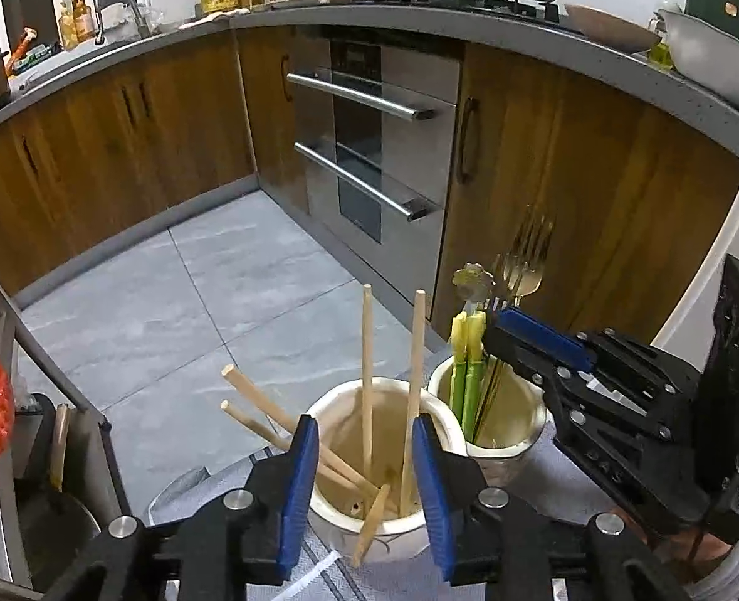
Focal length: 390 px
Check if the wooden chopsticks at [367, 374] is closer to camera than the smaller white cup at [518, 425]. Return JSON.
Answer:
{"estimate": true}
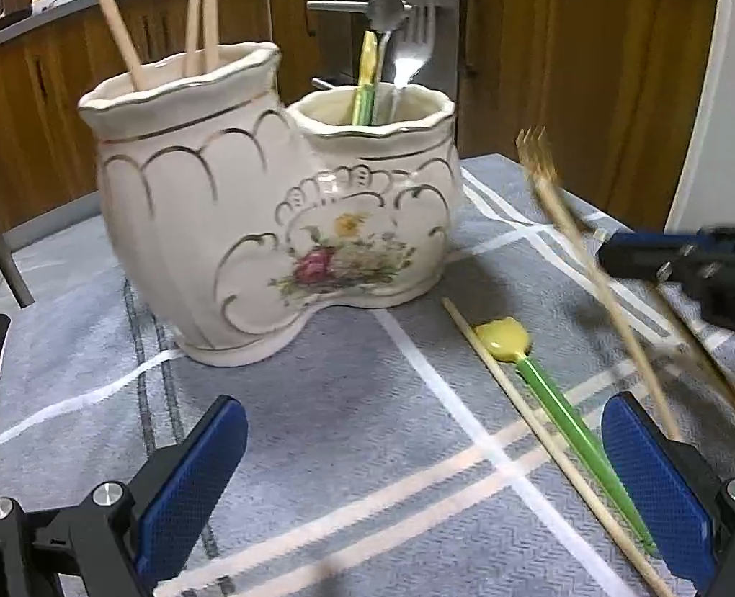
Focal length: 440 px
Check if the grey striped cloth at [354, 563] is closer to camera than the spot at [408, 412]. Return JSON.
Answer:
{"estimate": true}
